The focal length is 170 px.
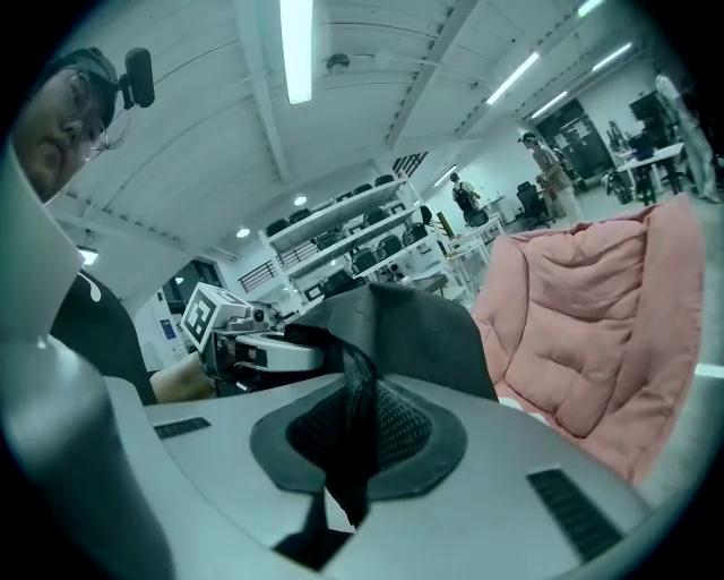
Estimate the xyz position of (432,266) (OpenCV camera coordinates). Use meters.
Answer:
(0.990, -0.304, 2.343)

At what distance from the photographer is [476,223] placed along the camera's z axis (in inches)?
100.06

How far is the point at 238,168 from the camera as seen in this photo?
1.57 meters

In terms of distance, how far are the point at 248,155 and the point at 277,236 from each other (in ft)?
3.61

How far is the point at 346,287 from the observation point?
1.71 meters

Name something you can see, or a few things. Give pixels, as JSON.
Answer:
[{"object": "seat", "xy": [598, 318]}]

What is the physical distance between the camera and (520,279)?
1.517ft

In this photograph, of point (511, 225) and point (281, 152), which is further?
point (511, 225)

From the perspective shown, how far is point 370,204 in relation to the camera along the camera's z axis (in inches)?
93.26

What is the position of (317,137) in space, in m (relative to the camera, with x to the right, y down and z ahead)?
(-0.634, -2.051, 1.843)

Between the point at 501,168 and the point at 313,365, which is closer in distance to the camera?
the point at 313,365

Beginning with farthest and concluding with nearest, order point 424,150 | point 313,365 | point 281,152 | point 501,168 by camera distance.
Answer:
1. point 501,168
2. point 424,150
3. point 281,152
4. point 313,365

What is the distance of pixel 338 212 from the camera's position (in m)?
2.10

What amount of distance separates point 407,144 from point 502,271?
352.5 centimetres

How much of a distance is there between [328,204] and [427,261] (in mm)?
1574

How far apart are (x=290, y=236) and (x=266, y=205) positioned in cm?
104.8

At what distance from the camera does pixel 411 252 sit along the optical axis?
7.777 feet

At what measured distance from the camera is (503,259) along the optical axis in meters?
0.52
